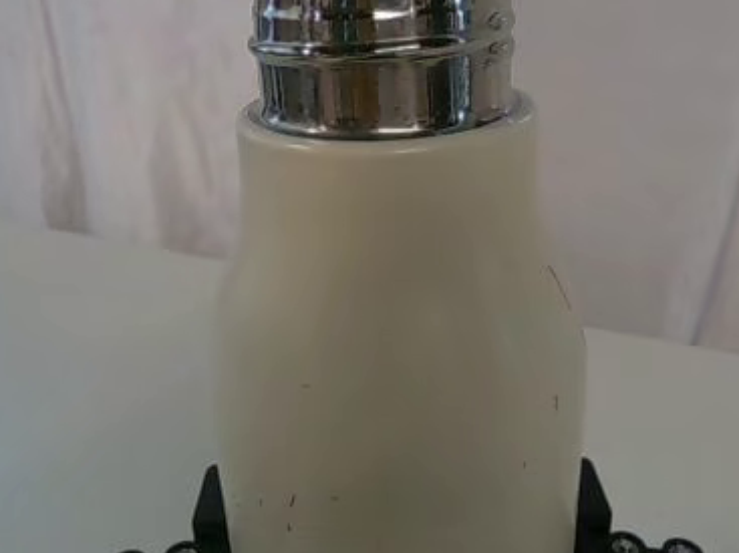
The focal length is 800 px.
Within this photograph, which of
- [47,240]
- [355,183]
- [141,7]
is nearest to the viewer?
[355,183]

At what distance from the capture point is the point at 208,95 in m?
0.59

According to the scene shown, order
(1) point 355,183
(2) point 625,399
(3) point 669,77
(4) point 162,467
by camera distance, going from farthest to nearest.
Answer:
(3) point 669,77 > (2) point 625,399 > (4) point 162,467 > (1) point 355,183

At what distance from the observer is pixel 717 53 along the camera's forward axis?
0.41 metres

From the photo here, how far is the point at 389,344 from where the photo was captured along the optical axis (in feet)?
0.40

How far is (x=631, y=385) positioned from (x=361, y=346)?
324mm

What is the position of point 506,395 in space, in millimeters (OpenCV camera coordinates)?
(22, 19, 127)

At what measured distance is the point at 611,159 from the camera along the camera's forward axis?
463mm

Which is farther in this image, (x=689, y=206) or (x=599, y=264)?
(x=599, y=264)

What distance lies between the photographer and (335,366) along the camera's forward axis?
0.404 feet

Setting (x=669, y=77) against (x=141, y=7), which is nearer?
(x=669, y=77)

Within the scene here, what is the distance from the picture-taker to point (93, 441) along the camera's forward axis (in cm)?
38.9

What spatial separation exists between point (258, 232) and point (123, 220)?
1.949 ft

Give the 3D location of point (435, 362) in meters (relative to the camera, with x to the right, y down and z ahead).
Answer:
(0.010, 0.013, 0.122)

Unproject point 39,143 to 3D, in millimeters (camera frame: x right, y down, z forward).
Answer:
(-293, -118, 696)

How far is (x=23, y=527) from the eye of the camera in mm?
338

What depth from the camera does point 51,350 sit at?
47.0 cm

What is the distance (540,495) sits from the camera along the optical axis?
0.14 m

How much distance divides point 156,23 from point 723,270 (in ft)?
1.41

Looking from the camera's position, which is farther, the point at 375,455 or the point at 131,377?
the point at 131,377

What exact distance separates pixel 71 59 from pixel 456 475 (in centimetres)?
60.7

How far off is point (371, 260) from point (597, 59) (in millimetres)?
371

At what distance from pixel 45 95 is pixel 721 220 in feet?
1.77
